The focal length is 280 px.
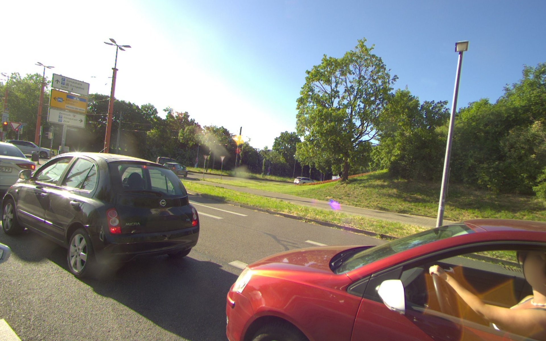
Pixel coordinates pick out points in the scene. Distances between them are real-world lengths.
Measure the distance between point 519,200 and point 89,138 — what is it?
2829 inches

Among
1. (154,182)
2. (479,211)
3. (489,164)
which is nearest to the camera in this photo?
(154,182)

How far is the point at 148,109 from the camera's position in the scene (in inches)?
2862

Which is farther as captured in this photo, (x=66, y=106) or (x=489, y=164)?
(x=66, y=106)

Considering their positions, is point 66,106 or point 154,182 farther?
point 66,106

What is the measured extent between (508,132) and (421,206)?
8.81m

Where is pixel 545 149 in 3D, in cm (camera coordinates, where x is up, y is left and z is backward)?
(156, -1513, -1564)

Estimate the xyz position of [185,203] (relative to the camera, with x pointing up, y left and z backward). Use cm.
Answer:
(-38, 138, -437)

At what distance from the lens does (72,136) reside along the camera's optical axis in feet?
199

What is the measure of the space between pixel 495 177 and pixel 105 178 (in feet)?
66.4

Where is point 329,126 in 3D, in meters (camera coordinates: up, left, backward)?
(3.45, -3.84, -19.62)

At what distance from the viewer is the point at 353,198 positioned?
64.9 feet

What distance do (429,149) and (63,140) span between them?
73719 mm

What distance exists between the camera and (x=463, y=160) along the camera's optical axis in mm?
18695

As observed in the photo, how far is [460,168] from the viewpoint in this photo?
18.4 metres

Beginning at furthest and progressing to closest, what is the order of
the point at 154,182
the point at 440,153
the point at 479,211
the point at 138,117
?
the point at 138,117, the point at 440,153, the point at 479,211, the point at 154,182

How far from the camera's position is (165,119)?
74.5 meters

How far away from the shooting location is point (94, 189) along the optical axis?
422 centimetres

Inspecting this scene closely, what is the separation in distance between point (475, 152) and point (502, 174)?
2.24 m

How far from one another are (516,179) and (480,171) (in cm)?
178

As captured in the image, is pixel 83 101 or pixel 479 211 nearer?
pixel 479 211

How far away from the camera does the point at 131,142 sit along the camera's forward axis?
64.1 m

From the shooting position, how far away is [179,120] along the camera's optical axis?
74956mm
